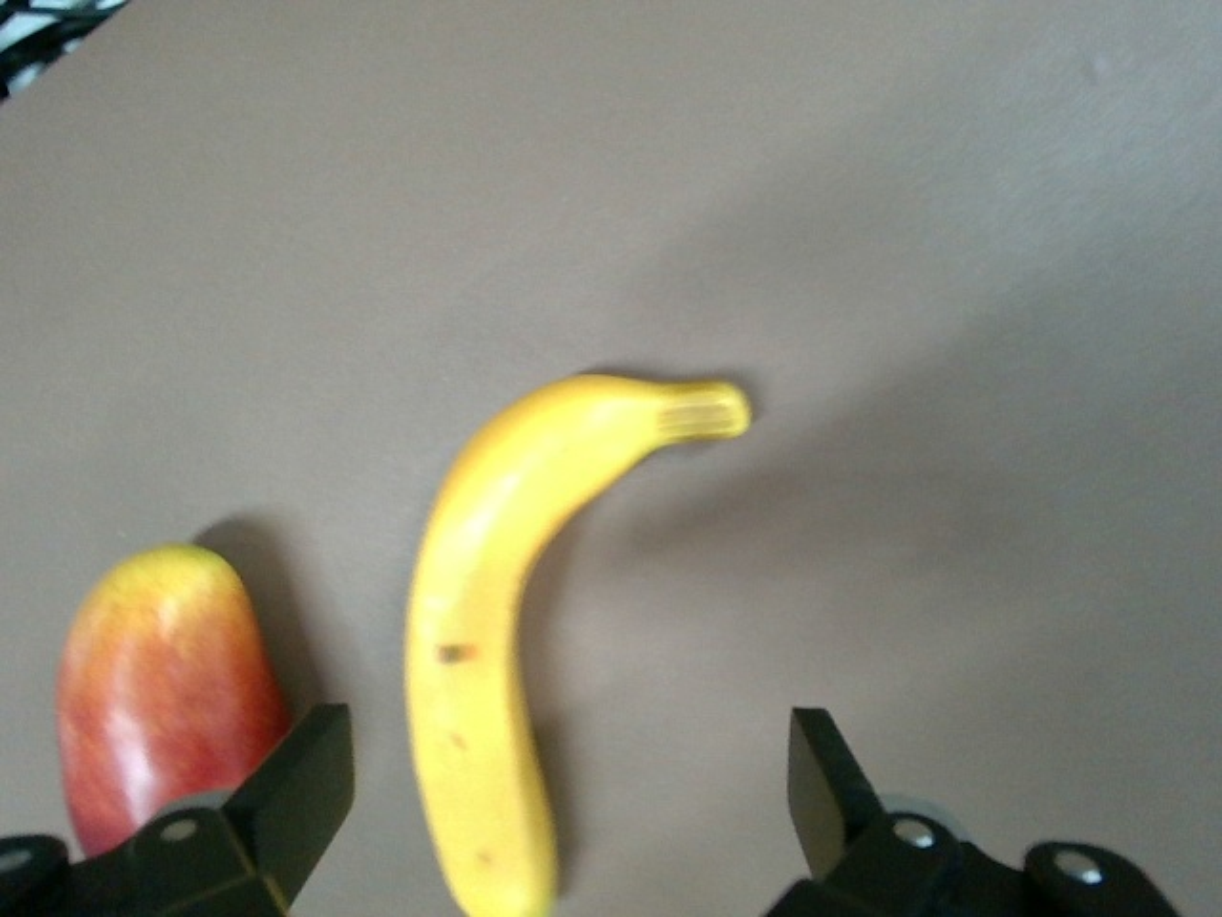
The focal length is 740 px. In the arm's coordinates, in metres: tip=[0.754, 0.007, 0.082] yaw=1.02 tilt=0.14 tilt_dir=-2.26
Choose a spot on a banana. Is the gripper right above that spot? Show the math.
Banana: pixel (558, 447)
Spot straight below the gripper: (622, 636)
Error right in the image ≈ -0.011 m
Error up in the image ≈ 0.065 m
Image right, in the arm's axes = (cos(yaw), sin(yaw)) = (cos(1.02), sin(1.02)) = (0.523, 0.852)
Image up, in the arm's axes = (-sin(yaw), cos(yaw)) = (-0.852, 0.523)
Move = error right · image right + error up · image up = -0.011 · (0.523, 0.852) + 0.065 · (-0.852, 0.523) = (-0.061, 0.025) m
Goal = tip + move = (0.754, 0.007) + (-0.061, 0.025) = (0.693, 0.032) m
Length of the move = √((-0.061)² + 0.025²) = 0.066 m
Lined up (within 0.02 m)? 0.066 ≥ 0.02, so no
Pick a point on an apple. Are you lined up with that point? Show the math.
Apple: pixel (172, 707)
Spot straight below the gripper: (622, 636)
Error right in the image ≈ -0.127 m
Error up in the image ≈ -0.010 m
Image right, in the arm's axes = (cos(yaw), sin(yaw)) = (cos(1.02), sin(1.02)) = (0.523, 0.852)
Image up, in the arm's axes = (-sin(yaw), cos(yaw)) = (-0.852, 0.523)
Move = error right · image right + error up · image up = -0.127 · (0.523, 0.852) + (-0.010) · (-0.852, 0.523) = (-0.058, -0.113) m
Goal = tip + move = (0.754, 0.007) + (-0.058, -0.113) = (0.696, -0.106) m
Length of the move = √((-0.058)² + (-0.113)²) = 0.127 m
Lined up (within 0.02 m)? 0.127 ≥ 0.02, so no
